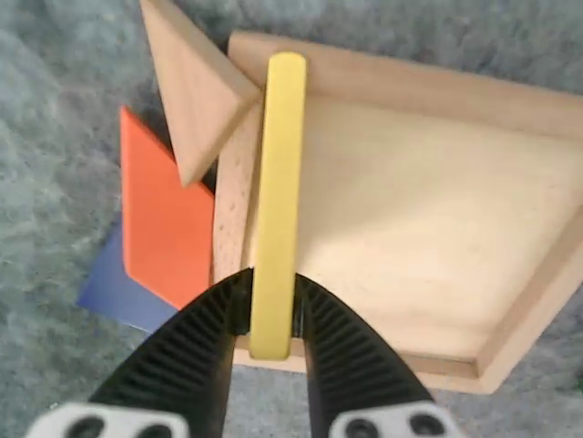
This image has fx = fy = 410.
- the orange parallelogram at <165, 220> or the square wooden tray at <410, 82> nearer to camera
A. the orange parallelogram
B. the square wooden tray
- B
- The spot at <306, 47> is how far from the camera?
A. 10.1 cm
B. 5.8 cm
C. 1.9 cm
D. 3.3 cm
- A
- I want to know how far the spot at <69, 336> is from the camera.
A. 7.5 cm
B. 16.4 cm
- B
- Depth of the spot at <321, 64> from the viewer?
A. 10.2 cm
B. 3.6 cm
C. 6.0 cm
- A
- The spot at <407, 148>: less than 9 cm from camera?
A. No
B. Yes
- A
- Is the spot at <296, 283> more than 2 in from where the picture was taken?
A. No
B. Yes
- B
